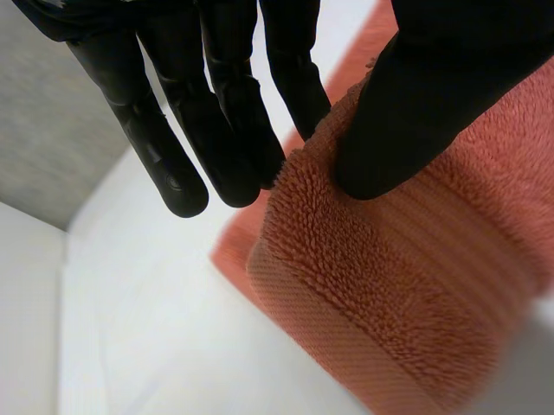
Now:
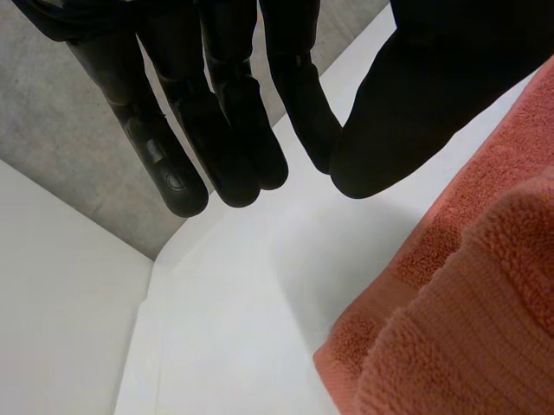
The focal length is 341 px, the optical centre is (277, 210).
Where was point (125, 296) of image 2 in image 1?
[46, 263]
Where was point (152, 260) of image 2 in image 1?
[64, 231]
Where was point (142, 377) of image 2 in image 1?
[80, 315]
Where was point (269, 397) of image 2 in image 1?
[182, 289]
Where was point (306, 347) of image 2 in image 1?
[204, 255]
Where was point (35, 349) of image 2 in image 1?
out of view
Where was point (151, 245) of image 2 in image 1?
[61, 217]
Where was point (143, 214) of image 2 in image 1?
[48, 189]
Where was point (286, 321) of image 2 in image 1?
[190, 244]
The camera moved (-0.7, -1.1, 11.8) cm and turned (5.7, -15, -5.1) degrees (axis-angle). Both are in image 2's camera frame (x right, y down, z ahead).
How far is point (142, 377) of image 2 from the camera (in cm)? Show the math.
Match in image 1: (80, 315)
Lens distortion: small
Without the rotation = (80, 315) rotated by (-5.7, 15, 5.1) degrees = (172, 327)
Shift in y = 327 - 377 = -50 px
Pixels from centre = 327 - 210 = 117 px
Depth = (focal length * move down - pixels from centre * move ahead) / shift = (341 * (-1.1) - 117 * 11.8) / (-50) = (-375.1 - 1380.6) / (-50) = -1755.7 / (-50) = 35.1 cm
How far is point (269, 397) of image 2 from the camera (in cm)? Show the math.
Match in image 1: (182, 289)
Lens distortion: small
Without the rotation = (182, 289) rotated by (-5.7, 15, 5.1) degrees = (264, 317)
Shift in y = 317 - 397 = -80 px
Pixels from centre = 317 - 210 = 107 px
Depth = (focal length * move down - pixels from centre * move ahead) / shift = (341 * (-1.1) - 107 * 11.8) / (-80) = (-375.1 - 1262.6) / (-80) = -1637.7 / (-80) = 20.5 cm
